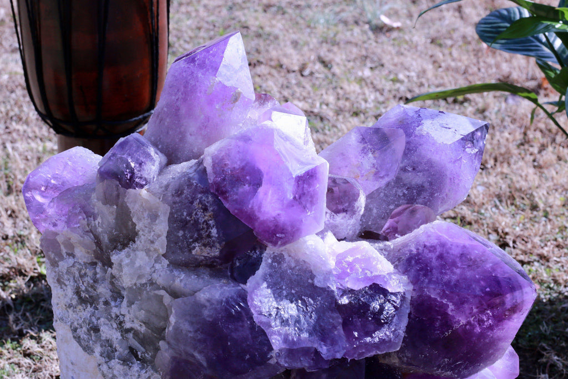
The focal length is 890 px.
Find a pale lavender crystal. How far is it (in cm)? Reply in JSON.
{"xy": [329, 302], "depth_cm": 105.0}
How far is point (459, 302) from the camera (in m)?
1.05
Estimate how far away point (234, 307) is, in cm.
104.2
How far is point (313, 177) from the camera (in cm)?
104.1
